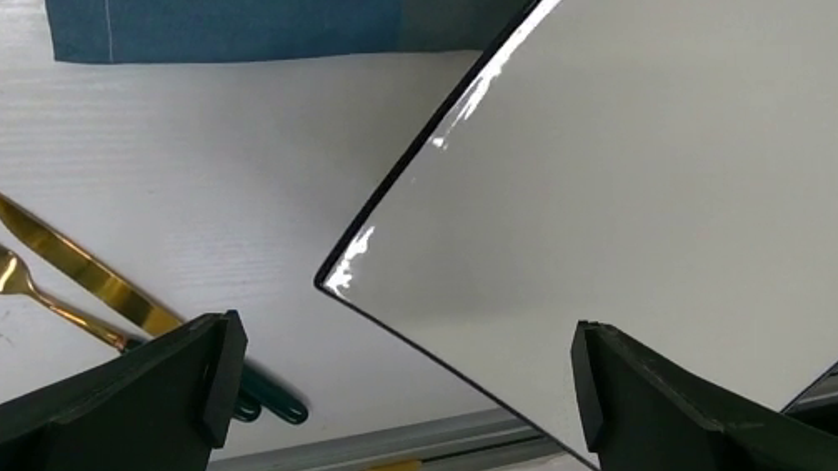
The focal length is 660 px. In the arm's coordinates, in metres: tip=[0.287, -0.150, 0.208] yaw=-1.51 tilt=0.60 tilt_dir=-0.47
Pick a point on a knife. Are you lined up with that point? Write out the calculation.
Knife: at (75, 262)
Where the gripper would land if lowered vertically: (291, 154)
Error right in the image ≈ -0.106 m
Error up in the image ≈ -0.046 m
Image right, in the arm's axes = (cos(yaw), sin(yaw)) = (cos(-1.51), sin(-1.51)) = (0.061, -0.998)
Image up, in the arm's axes = (-sin(yaw), cos(yaw)) = (0.998, 0.061)
Move = error right × image right + error up × image up = -0.106 × (0.061, -0.998) + (-0.046) × (0.998, 0.061) = (-0.052, 0.103) m
New position = tip + move = (0.287, -0.150) + (-0.052, 0.103) = (0.235, -0.047) m
Distance to move = √((-0.052)² + 0.103²) = 0.115 m
Lined up (within 0.02 m)? 0.115 ≥ 0.02, so no
